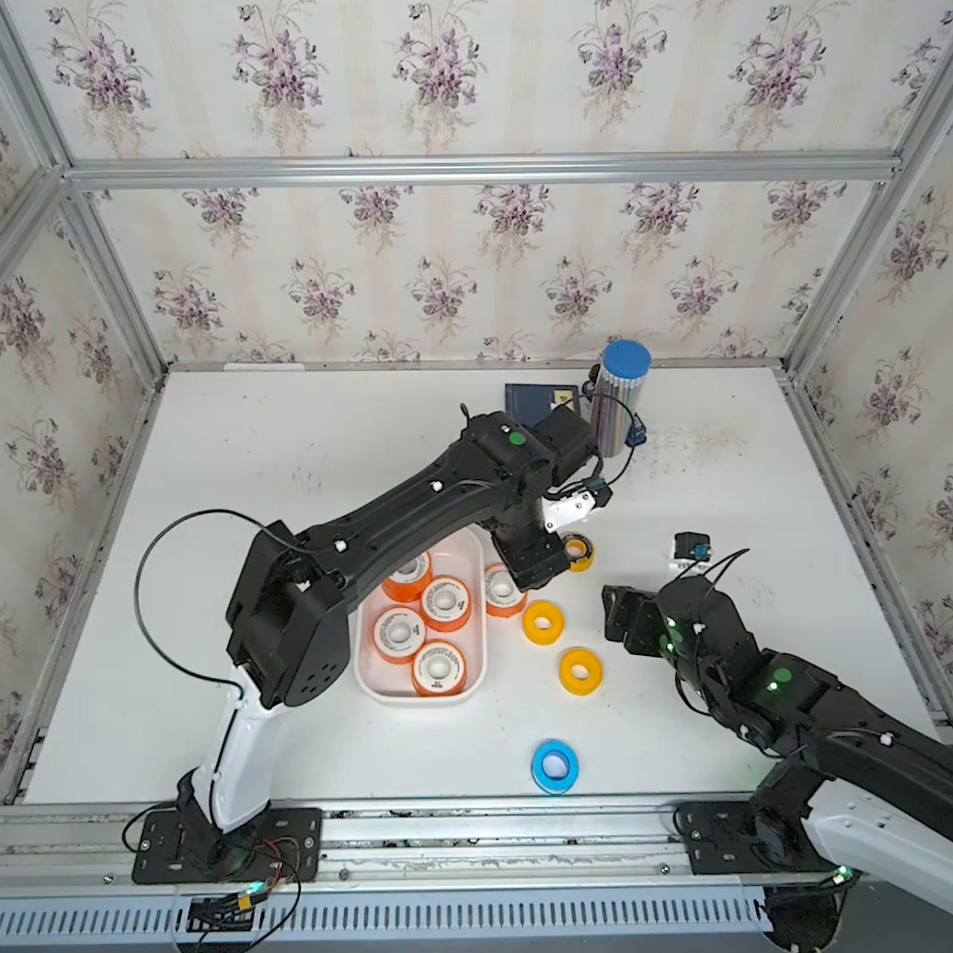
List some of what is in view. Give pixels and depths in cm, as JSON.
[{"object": "blue sealing tape roll", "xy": [555, 767], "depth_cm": 80.3}, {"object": "aluminium base rail", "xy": [550, 870], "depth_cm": 73.9}]
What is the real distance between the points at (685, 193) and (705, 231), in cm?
8.0
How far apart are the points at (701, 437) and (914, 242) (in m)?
0.41
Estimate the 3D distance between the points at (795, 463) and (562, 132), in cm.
65.2
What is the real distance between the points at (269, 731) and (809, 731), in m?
0.45
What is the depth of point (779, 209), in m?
1.06
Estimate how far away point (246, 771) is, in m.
0.59
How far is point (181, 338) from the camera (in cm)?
122.4
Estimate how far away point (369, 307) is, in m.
1.18
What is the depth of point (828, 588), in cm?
95.8
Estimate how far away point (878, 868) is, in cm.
58.0
